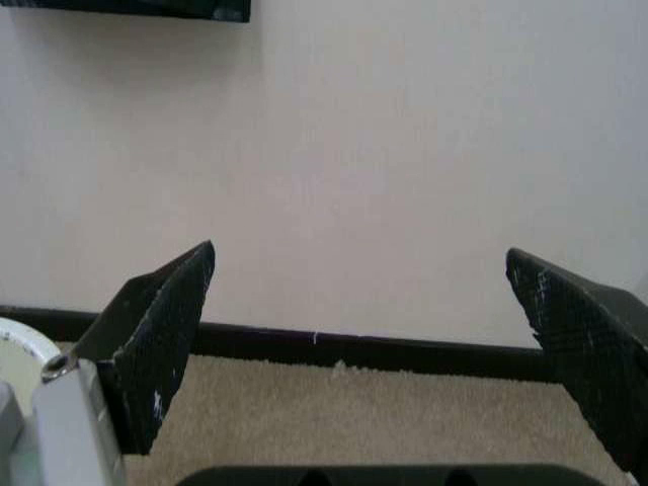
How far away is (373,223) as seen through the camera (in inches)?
18.18

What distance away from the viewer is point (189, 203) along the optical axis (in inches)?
18.56

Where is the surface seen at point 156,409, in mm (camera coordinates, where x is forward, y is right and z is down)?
(78, -39, 29)

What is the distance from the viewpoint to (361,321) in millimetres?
523

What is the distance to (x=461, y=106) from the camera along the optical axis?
400 mm

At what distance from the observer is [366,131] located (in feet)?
1.370

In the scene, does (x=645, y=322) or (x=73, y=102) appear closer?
(x=645, y=322)

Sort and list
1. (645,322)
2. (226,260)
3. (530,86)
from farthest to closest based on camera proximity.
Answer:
1. (226,260)
2. (530,86)
3. (645,322)

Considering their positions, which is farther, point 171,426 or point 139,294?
point 171,426

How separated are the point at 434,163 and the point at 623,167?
0.789ft

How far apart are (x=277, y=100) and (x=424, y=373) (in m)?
0.389

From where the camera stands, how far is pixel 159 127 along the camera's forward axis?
43.5 centimetres

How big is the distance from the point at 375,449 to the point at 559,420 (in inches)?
11.46

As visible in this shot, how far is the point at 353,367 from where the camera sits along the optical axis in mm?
541

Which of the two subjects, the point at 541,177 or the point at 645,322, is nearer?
the point at 645,322

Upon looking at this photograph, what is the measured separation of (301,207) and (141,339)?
394 millimetres

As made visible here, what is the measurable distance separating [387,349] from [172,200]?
369 millimetres

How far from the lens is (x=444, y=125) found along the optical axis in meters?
0.408

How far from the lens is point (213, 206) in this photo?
47.1cm

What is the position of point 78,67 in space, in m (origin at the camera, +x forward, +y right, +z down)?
(0.414, -0.309, -0.171)

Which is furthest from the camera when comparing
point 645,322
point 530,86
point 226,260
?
point 226,260

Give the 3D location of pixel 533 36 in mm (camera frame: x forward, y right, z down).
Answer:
(370, 241, -178)
